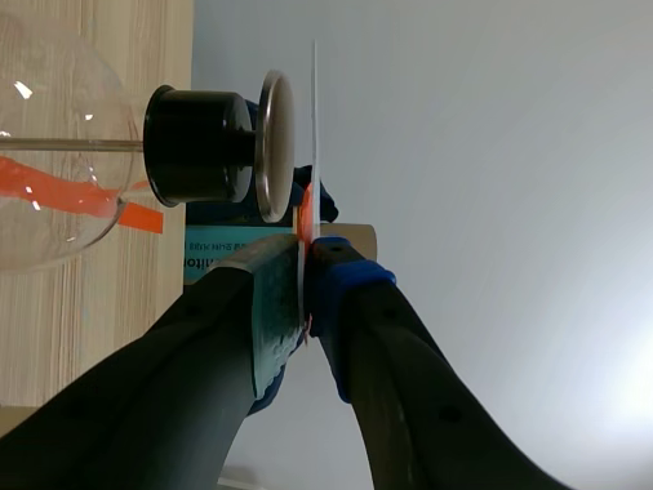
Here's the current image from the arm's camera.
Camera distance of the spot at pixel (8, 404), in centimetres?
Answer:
The spot at pixel (8, 404) sits about 26.8 cm away.
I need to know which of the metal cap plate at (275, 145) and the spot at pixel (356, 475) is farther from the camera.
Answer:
It would be the spot at pixel (356, 475).
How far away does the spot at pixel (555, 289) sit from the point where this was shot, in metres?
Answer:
1.268 m.
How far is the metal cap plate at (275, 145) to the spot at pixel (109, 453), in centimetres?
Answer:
11.1 cm or so.
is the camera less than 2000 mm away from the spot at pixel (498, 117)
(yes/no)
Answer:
yes
